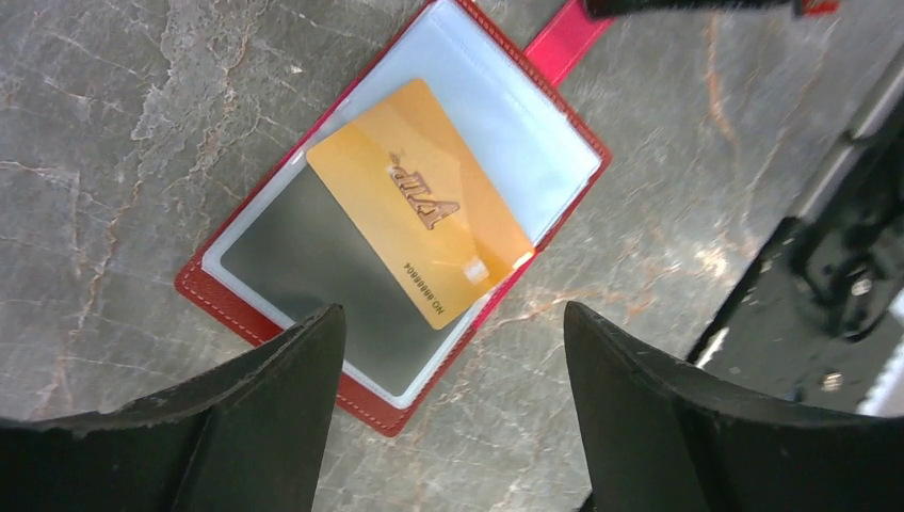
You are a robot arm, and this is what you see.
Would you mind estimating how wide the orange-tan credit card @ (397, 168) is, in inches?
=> about 2.1 inches
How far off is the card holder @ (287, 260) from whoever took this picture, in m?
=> about 0.169 meters
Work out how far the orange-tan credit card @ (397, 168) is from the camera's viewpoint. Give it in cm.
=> about 17.7 centimeters
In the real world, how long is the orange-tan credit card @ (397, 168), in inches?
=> about 3.3 inches
